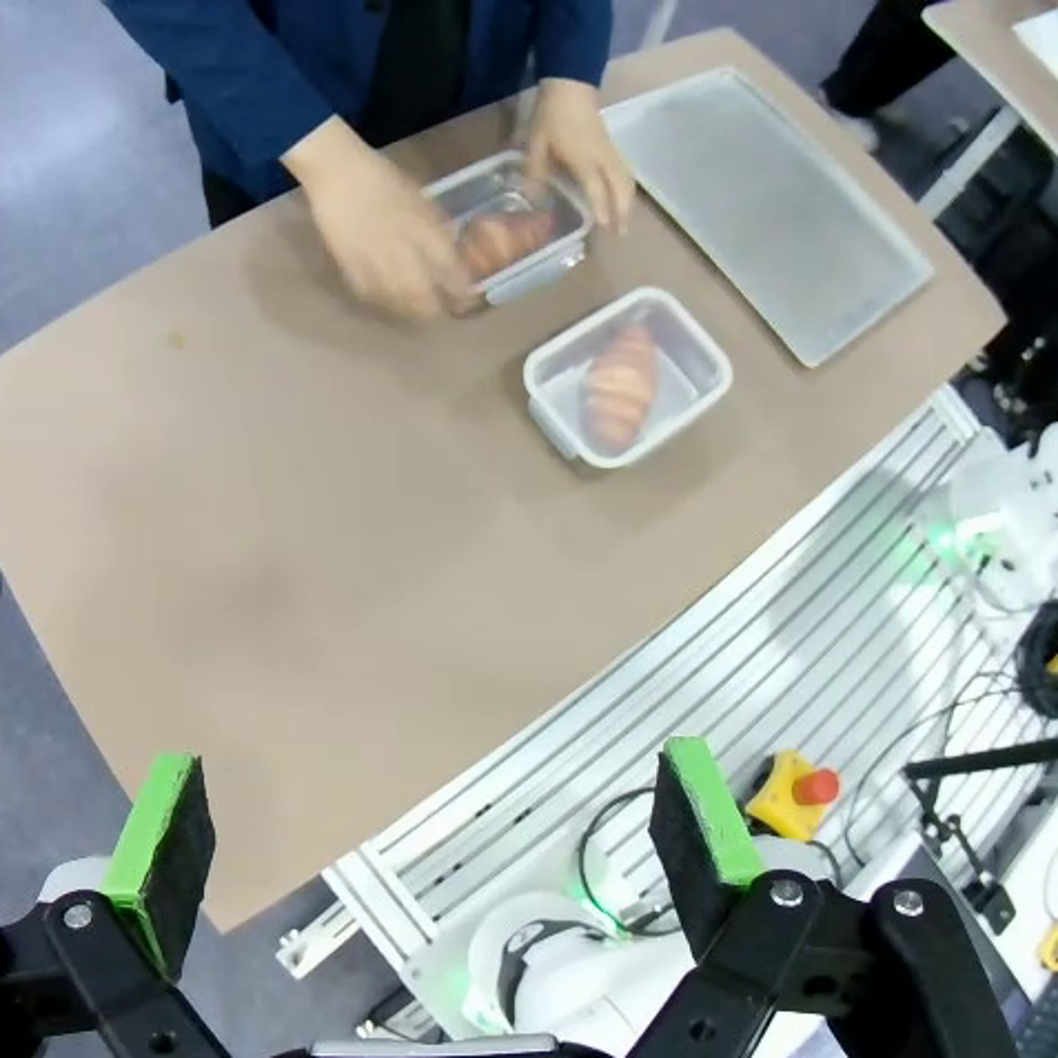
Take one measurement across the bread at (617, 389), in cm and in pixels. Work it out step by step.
Physical size ≈ 6.9 cm
Endpoints: (584, 389), (655, 389)
Size in pixels = 655 − 584 = 71 px
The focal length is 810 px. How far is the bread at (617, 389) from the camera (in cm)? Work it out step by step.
Depth = focal length × physical size ÷ size in pixels = 810 × 6.9 ÷ 71 = 78.7 cm
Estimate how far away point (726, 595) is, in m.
0.87
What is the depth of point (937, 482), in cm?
95.1
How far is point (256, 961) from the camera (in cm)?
139.9
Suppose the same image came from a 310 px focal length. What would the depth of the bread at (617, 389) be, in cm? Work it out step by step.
Depth = focal length × physical size ÷ size in pixels = 310 × 6.9 ÷ 71 = 30.1 cm
